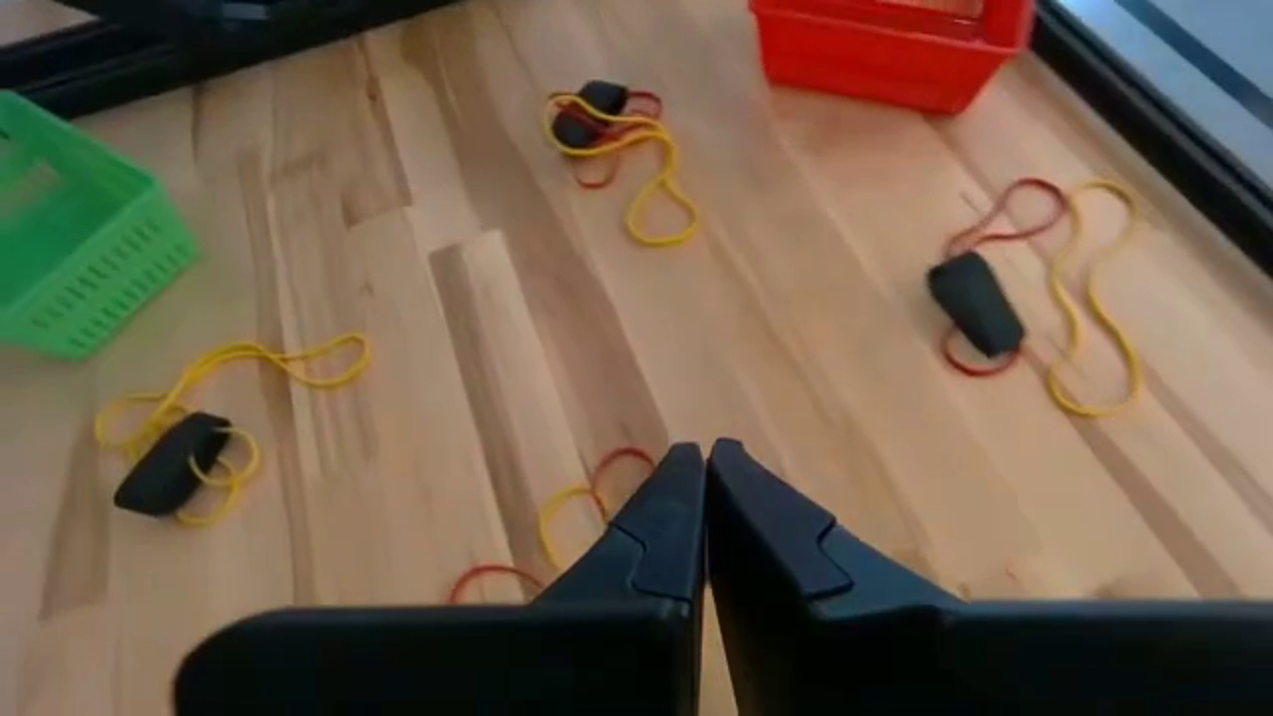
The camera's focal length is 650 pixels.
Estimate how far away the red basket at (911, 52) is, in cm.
35.8
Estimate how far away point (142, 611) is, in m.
0.291
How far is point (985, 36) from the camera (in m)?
0.387
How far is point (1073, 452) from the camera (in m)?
0.297
